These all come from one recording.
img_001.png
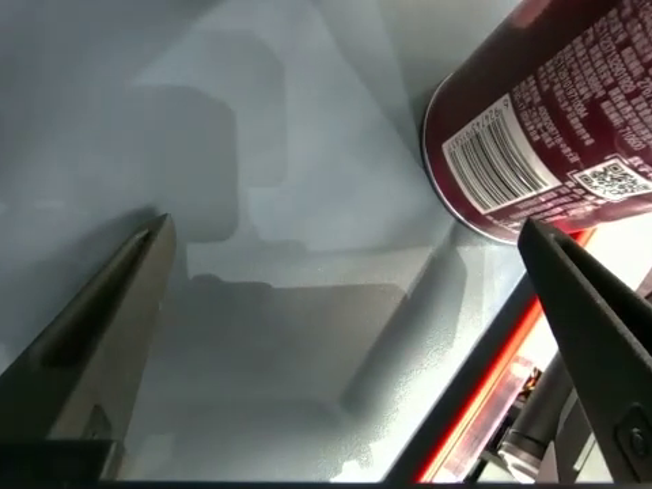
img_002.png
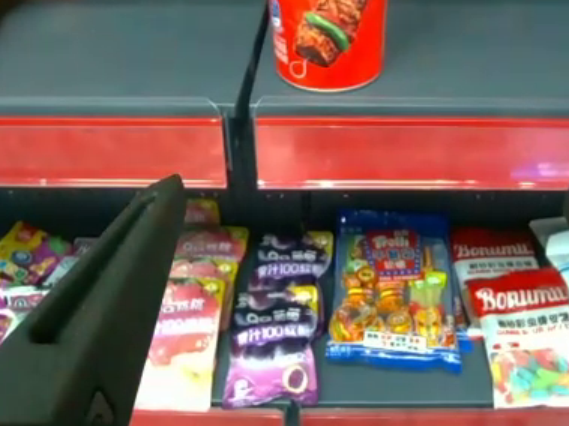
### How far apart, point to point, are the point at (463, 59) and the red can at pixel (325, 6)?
roughly 0.104 meters

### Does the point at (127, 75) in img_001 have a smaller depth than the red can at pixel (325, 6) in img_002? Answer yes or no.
yes

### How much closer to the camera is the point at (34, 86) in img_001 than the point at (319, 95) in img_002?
0.149 meters

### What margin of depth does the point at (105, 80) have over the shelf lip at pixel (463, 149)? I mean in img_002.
roughly 0.049 meters

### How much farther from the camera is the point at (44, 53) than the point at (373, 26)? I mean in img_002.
roughly 0.080 meters

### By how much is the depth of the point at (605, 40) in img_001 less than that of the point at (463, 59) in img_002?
0.208 meters

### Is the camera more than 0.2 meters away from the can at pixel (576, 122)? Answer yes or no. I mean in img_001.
no

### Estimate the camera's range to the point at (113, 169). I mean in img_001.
roughly 0.133 meters

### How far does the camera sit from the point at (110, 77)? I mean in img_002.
roughly 0.314 meters

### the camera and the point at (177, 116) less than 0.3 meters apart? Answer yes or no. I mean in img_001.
yes

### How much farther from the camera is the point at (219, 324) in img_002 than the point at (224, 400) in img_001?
0.510 meters

